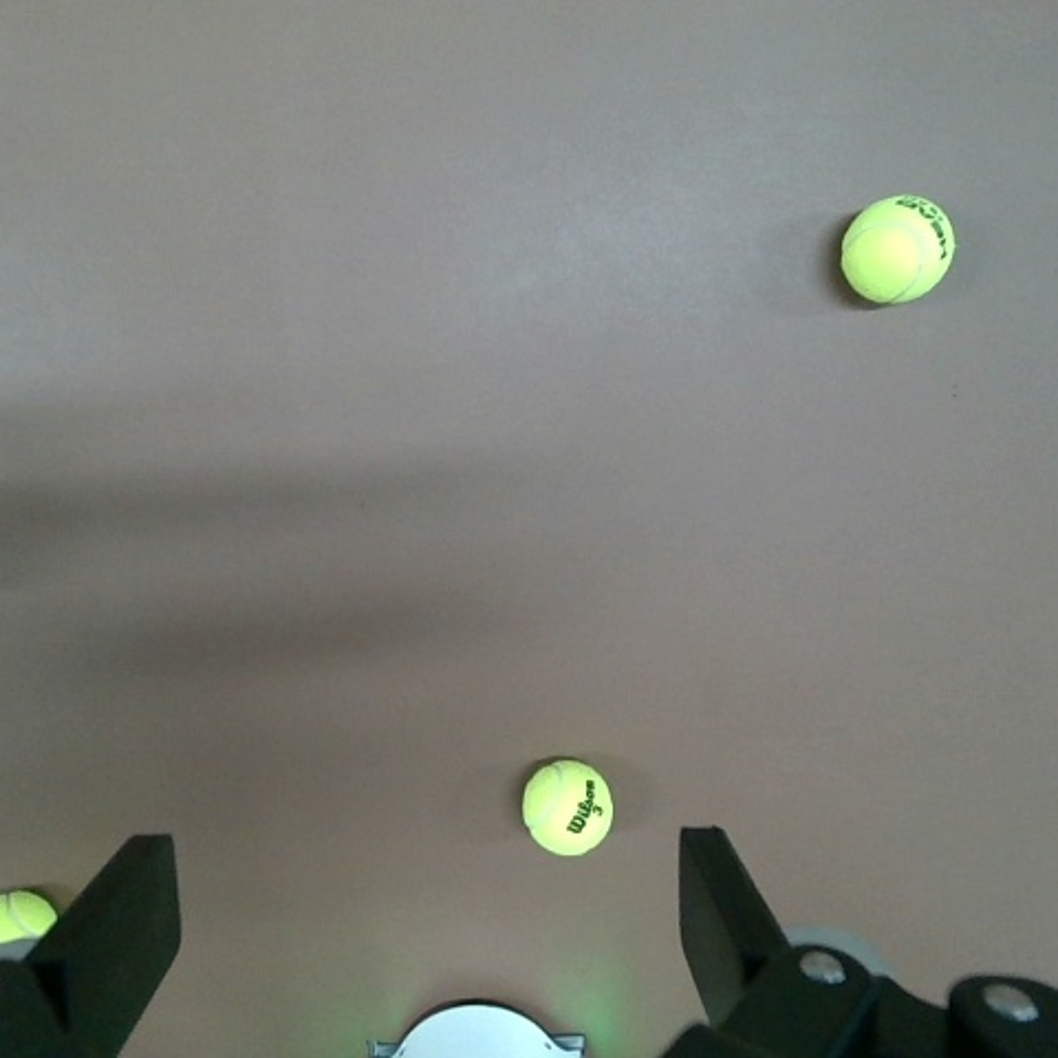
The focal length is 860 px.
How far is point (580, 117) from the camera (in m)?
0.565
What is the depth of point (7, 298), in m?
0.601
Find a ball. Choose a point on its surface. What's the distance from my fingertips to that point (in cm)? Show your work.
Where the fingertips would meet: at (429, 843), depth ≈ 16.4 cm
Ball: at (900, 243), depth ≈ 52.4 cm
Ahead = object depth - fingertip depth = 52.4 - 16.4 = 36.0 cm
Right of the fingertips ≈ 26.7 cm
Down from the fingertips ≈ -23.9 cm
Distance = √(ahead² + right² + down²) = √(36.0² + 26.7² + (-23.9)²) = 50.8 cm
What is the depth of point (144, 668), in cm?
66.2
